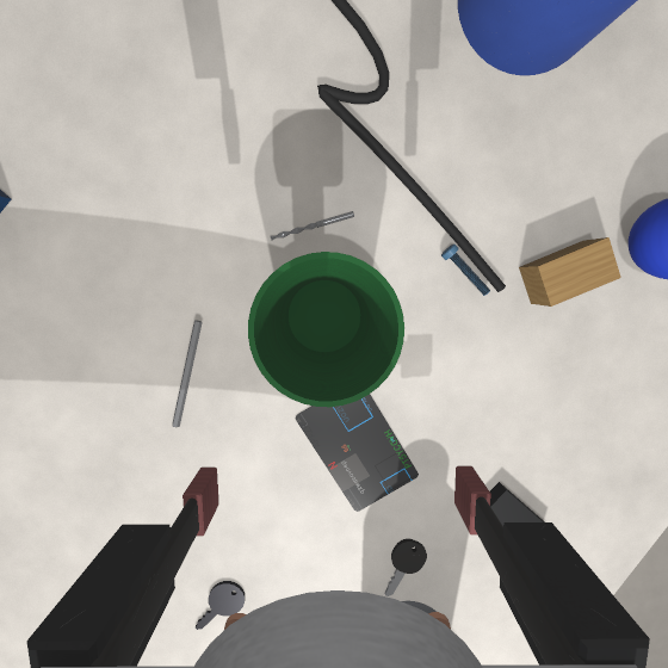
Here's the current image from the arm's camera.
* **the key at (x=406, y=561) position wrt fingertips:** 5.2 centimeters to the right, then 13.5 centimeters down, then 13.0 centimeters forward
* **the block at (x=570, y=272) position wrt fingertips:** 14.6 centimeters to the right, then 7.6 centimeters up, then 11.7 centimeters forward
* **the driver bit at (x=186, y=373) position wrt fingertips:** 10.0 centimeters to the left, then 0.9 centimeters up, then 12.6 centimeters forward
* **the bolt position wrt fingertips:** 8.5 centimeters to the right, then 7.8 centimeters up, then 13.1 centimeters forward
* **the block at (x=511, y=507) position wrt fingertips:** 12.4 centimeters to the right, then 8.8 centimeters down, then 12.5 centimeters forward
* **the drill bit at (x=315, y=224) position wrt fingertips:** 1.3 centimeters to the left, then 10.7 centimeters up, then 13.3 centimeters forward
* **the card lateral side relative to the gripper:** Right
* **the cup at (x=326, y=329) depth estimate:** 27.6 centimeters
